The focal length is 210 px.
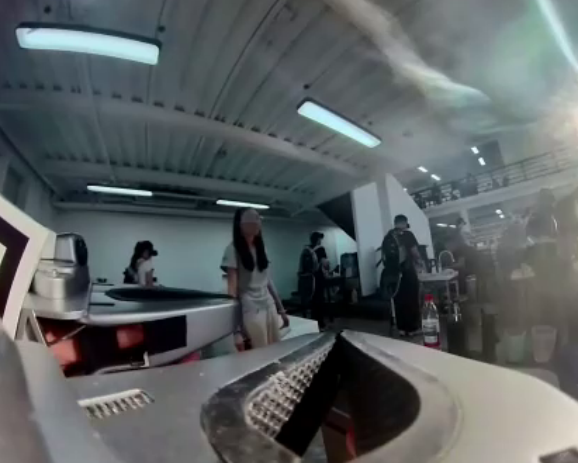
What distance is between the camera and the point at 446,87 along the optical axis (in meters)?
1.842

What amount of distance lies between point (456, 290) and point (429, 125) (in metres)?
2.691

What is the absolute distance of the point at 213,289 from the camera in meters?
5.721

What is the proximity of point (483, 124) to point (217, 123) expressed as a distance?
393.7cm

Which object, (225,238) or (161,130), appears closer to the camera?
(161,130)

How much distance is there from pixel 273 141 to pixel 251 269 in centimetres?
231.9

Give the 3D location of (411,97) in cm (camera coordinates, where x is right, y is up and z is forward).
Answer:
(147.9, 173.3, 213.9)

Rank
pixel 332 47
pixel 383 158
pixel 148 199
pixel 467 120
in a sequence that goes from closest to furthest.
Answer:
pixel 332 47 → pixel 467 120 → pixel 383 158 → pixel 148 199

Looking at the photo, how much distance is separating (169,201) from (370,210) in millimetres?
4987

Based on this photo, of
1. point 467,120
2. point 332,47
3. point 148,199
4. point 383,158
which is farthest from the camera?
point 148,199

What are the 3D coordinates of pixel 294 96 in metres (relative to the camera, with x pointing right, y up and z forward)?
(0.010, 1.618, 2.334)

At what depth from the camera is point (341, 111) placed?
8.439 feet

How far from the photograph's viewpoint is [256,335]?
5.085ft

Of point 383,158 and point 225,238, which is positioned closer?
point 383,158

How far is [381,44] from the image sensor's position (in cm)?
138.3

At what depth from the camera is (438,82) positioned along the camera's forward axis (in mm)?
1790

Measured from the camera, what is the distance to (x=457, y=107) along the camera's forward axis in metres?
2.108

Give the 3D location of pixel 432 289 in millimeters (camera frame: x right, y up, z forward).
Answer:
(2354, -1000, 2979)

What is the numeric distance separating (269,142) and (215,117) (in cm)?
85.3

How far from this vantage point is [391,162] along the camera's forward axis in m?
3.647

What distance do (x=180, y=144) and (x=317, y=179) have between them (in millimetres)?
2865

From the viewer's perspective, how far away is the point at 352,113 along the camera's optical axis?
2.585m

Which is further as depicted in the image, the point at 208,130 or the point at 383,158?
the point at 383,158
